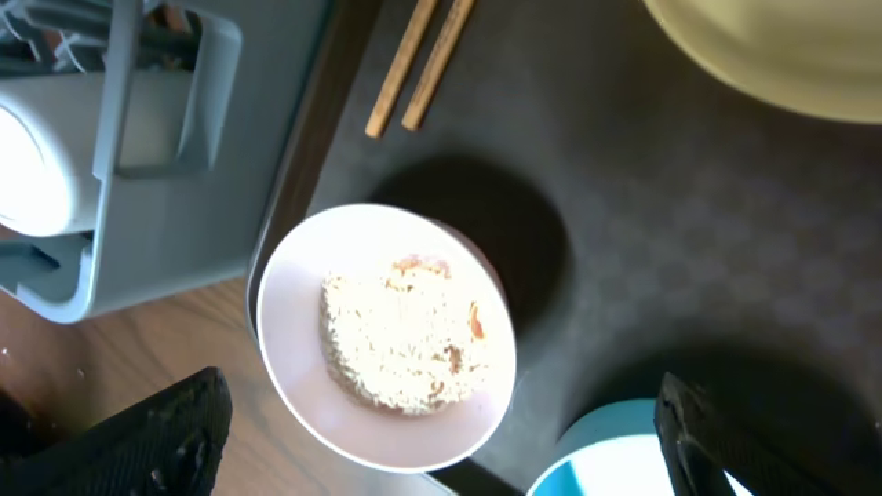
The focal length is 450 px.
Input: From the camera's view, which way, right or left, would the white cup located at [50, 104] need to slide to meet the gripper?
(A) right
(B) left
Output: A
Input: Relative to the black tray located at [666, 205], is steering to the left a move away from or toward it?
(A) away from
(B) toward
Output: A
